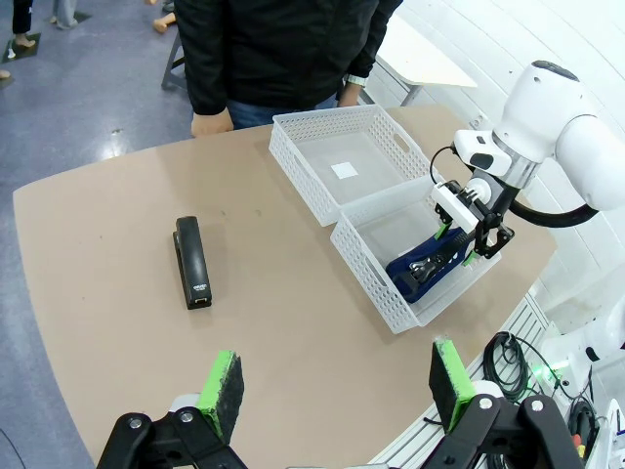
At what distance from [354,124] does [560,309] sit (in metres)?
1.96

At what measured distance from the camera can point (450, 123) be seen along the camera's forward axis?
3.328 feet

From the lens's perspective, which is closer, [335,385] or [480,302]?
[335,385]

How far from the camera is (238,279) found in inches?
19.10

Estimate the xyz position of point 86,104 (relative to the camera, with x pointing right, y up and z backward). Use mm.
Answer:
(-1333, 855, -1590)

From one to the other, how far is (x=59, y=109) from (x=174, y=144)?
166.7cm

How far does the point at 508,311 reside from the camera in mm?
687

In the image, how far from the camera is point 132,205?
472 millimetres

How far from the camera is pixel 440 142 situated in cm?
91.7

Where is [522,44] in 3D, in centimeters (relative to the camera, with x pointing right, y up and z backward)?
(119.3, 121.8, -156.1)

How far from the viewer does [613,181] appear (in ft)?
0.96

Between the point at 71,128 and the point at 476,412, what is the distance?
2.08 m

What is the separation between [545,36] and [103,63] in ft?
8.98

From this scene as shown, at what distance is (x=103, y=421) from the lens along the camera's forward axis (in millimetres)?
322

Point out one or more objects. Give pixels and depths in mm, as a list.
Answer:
- stapler [192, 263]: 419 mm

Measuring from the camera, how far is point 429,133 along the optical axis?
3.005 ft

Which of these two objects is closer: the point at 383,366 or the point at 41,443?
the point at 383,366

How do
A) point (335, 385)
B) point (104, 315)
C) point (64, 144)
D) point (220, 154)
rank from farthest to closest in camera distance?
1. point (64, 144)
2. point (220, 154)
3. point (335, 385)
4. point (104, 315)
